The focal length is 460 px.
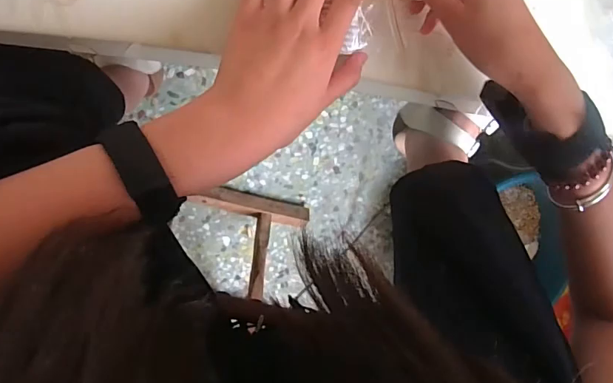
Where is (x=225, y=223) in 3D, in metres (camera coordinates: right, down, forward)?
(-0.142, 0.057, 0.803)

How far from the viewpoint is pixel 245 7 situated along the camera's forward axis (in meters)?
0.266

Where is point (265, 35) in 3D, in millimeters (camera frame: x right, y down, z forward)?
(-23, -93, 261)

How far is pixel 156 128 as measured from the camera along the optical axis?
227 mm

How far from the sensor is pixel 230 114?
24.2 cm

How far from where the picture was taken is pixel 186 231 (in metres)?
0.786

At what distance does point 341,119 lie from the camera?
76.5 cm

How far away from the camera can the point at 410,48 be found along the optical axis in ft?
1.051

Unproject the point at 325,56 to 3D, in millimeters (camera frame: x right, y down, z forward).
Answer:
(13, -82, 274)

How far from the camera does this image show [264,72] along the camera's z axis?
25.2cm

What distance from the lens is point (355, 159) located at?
795mm

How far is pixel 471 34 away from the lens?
0.254 m
